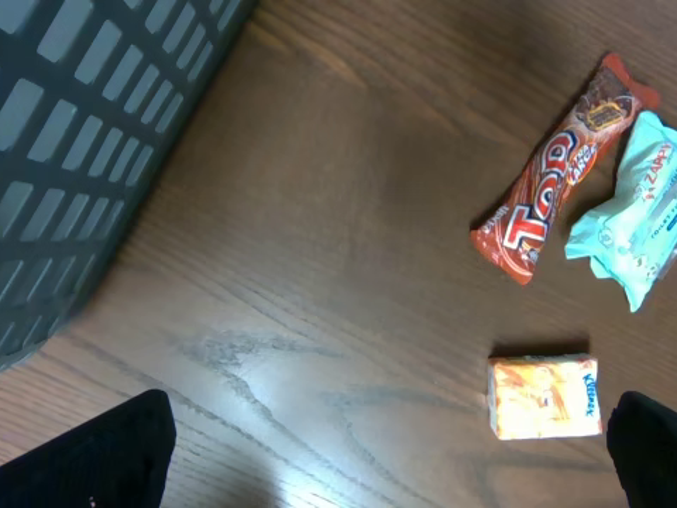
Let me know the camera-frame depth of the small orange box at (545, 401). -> 30.7 centimetres, roughly.
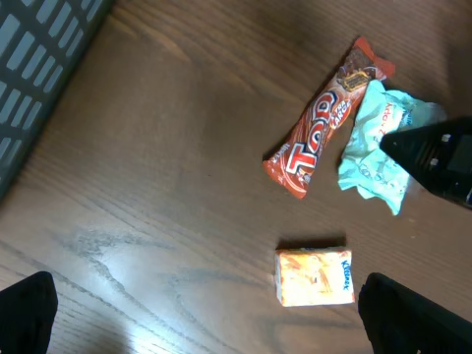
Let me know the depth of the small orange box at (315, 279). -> 30.7 centimetres, roughly.
